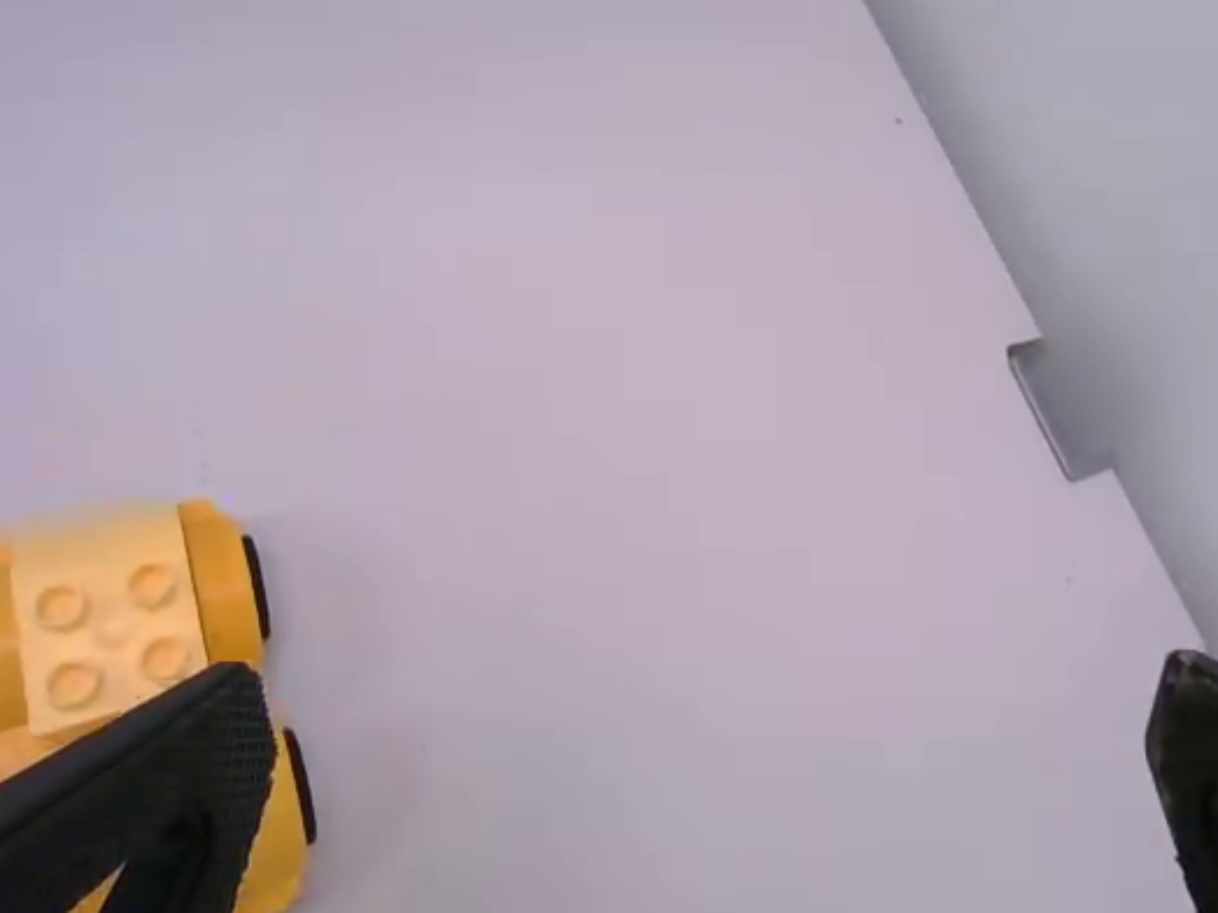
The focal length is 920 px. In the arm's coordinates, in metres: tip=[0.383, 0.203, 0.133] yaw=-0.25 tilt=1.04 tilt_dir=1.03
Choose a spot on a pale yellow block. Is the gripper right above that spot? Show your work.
Pale yellow block: pixel (101, 585)
Spot straight below the gripper: (418, 820)
Gap right in the image ≈ -0.077 m
Gap up in the image ≈ 0.040 m
Image right, in the arm's axes = (cos(yaw), sin(yaw)) = (cos(-0.25), sin(-0.25)) = (0.969, -0.247)
Image up, in the arm's axes = (-sin(yaw), cos(yaw)) = (0.247, 0.969)
Move = gap right × image right + gap up × image up = -0.077 × (0.969, -0.247) + 0.040 × (0.247, 0.969) = (-0.065, 0.058) m
New position = tip + move = (0.383, 0.203) + (-0.065, 0.058) = (0.318, 0.261) m
Length of the move = √((-0.065)² + 0.058²) = 0.087 m
Lined up (within 0.02 m)? 0.087 ≥ 0.02, so no
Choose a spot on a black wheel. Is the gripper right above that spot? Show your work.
Black wheel: pixel (250, 550)
Spot straight below the gripper: (418, 820)
Gap right in the image ≈ -0.052 m
Gap up in the image ≈ 0.057 m
Image right, in the arm's axes = (cos(yaw), sin(yaw)) = (cos(-0.25), sin(-0.25)) = (0.969, -0.247)
Image up, in the arm's axes = (-sin(yaw), cos(yaw)) = (0.247, 0.969)
Move = gap right × image right + gap up × image up = -0.052 × (0.969, -0.247) + 0.057 × (0.247, 0.969) = (-0.036, 0.068) m
New position = tip + move = (0.383, 0.203) + (-0.036, 0.068) = (0.347, 0.271) m
Length of the move = √((-0.036)² + 0.068²) = 0.077 m
Lined up (within 0.02 m)? 0.077 ≥ 0.02, so no
